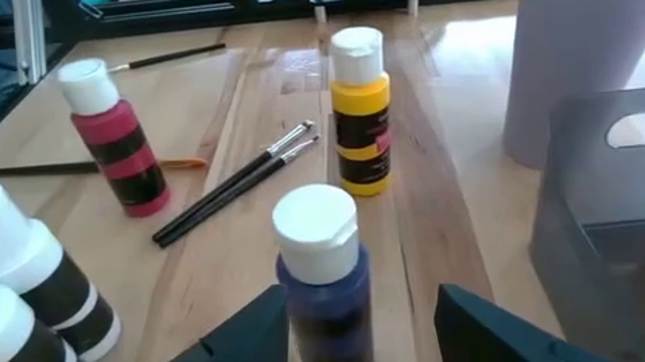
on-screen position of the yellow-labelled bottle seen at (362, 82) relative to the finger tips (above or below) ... Above.
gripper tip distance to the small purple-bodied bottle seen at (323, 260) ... 2.8 centimetres.
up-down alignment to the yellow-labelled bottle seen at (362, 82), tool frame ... Up 4.5 centimetres.
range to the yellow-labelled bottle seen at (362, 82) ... 23.1 centimetres.
